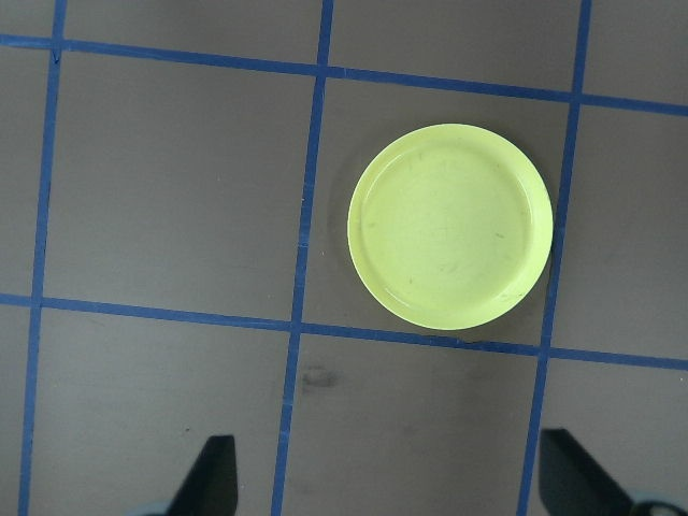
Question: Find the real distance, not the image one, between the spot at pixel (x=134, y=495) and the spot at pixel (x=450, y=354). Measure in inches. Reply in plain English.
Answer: The straight-line distance between the spot at pixel (x=134, y=495) and the spot at pixel (x=450, y=354) is 13.2 in.

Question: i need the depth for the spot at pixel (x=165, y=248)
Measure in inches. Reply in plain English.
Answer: The distance between the camera and the spot at pixel (x=165, y=248) comes out to 18.2 in.

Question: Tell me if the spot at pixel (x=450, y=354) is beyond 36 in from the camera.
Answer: No

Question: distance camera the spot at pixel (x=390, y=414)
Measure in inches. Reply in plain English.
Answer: By my estimate, the spot at pixel (x=390, y=414) is 18.8 in from the camera.

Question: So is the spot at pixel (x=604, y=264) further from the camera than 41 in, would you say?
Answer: No

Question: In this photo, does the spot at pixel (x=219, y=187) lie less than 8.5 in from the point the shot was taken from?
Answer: No

